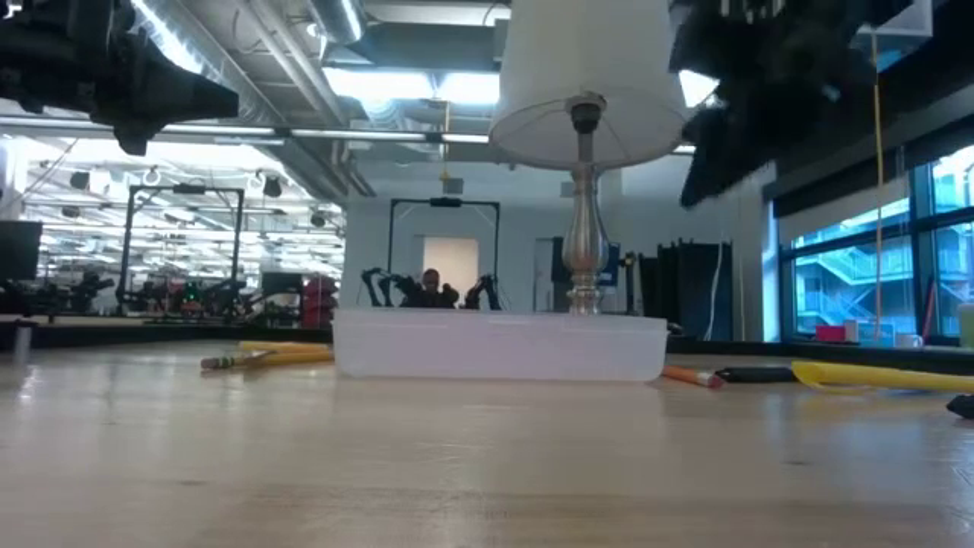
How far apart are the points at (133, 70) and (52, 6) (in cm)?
7.8
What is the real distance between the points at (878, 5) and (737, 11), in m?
0.13
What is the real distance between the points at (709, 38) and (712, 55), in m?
0.01
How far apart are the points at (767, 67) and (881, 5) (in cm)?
15.4
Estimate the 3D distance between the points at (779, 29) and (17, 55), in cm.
54.5
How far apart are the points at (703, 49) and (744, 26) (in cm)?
2.8
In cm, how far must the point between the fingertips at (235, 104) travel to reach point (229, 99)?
1.4
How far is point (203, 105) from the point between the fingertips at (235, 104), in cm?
3.1
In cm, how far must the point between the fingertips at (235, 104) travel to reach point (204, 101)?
3.1
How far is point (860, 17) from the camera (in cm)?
36.0
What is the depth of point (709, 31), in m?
0.35
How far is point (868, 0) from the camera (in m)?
0.36
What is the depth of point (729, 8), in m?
0.34
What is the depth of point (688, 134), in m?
0.43
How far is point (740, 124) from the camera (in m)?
0.34
